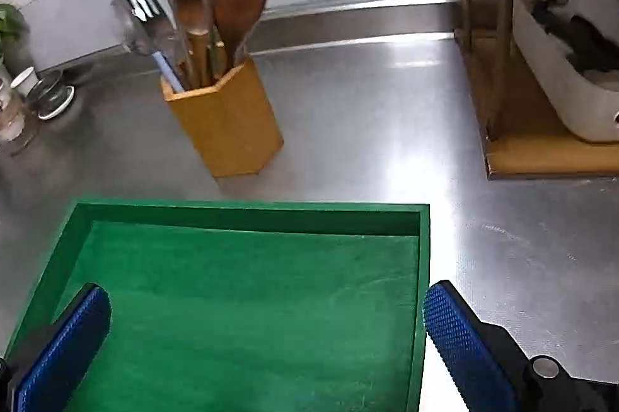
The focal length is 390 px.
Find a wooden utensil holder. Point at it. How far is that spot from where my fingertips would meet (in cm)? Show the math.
Where the fingertips would meet: pixel (264, 286), depth: about 12.9 cm
Wooden utensil holder: pixel (227, 119), depth: about 31.6 cm
Ahead = object depth - fingertip depth = 31.6 - 12.9 = 18.7 cm
Right of the fingertips: about -2.9 cm
Down from the fingertips: about -8.7 cm
Distance = sqrt(ahead^2 + right^2 + down^2) = sqrt(18.7^2 + (-2.9)^2 + (-8.7)^2) = 20.8 cm
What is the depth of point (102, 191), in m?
0.424
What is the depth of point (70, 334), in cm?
8.3
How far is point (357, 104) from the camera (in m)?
0.385
